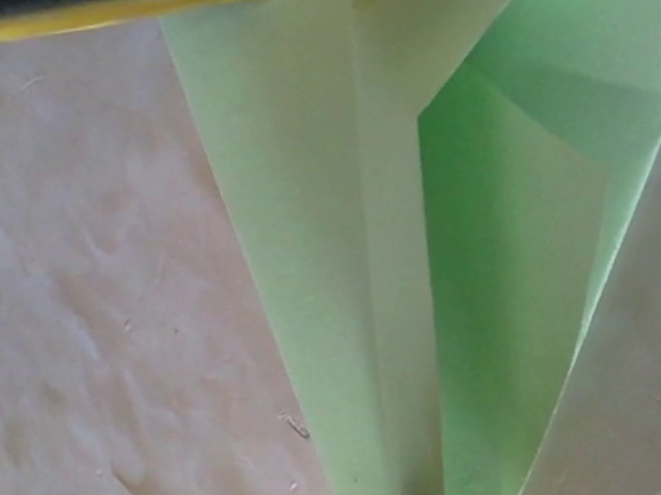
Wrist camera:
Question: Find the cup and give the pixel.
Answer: I can't tell, because I don't see any cup.

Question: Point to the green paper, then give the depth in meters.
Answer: <365, 272>, 0.101 meters

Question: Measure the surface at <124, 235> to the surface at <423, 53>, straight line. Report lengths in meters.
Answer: Around 0.080 meters, point to point.

